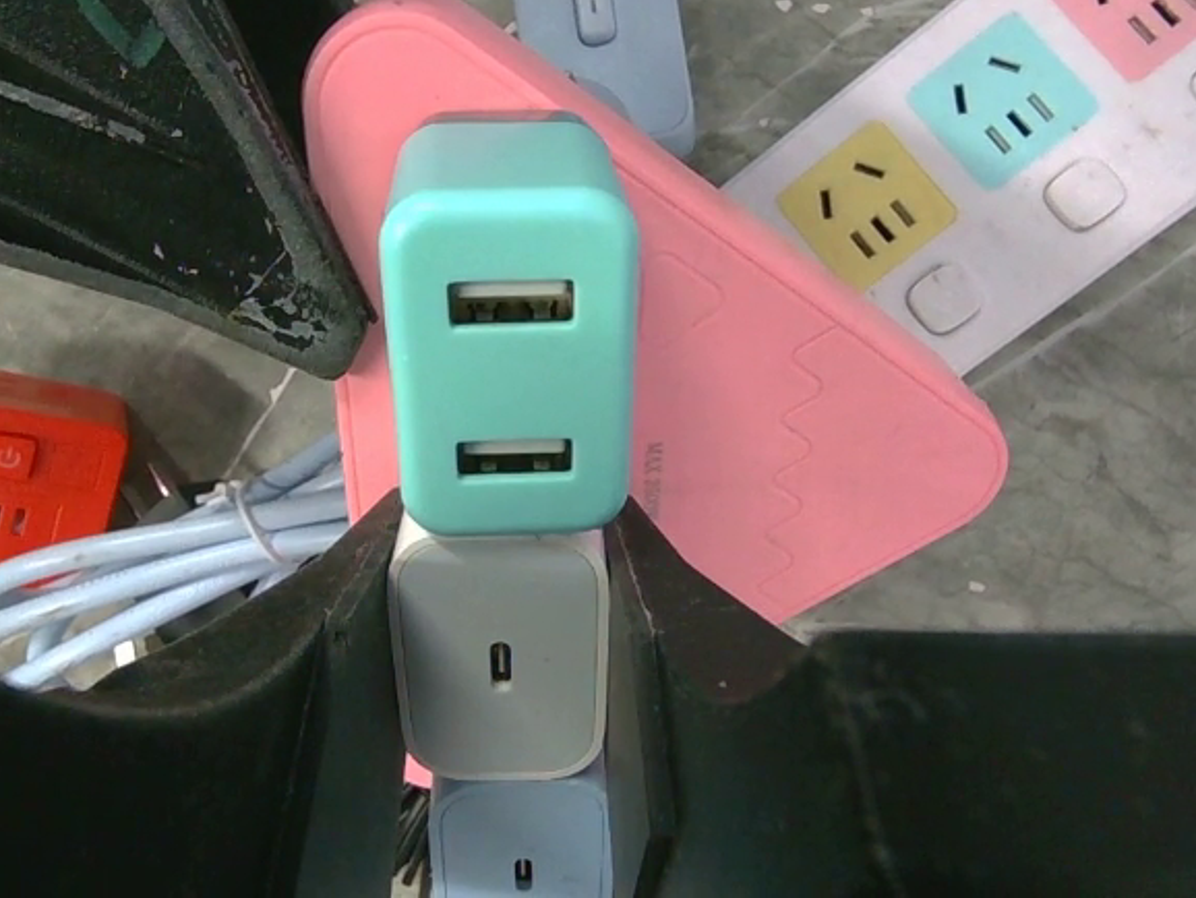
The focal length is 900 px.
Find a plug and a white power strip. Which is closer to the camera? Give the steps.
Plug: at (505, 230), depth ≈ 9.3 cm
White power strip: at (1176, 27), depth ≈ 21.7 cm
Comparison: 9.3 < 21.7
Answer: plug
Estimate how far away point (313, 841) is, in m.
0.083
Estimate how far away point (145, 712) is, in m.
0.049
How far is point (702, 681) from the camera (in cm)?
7.0
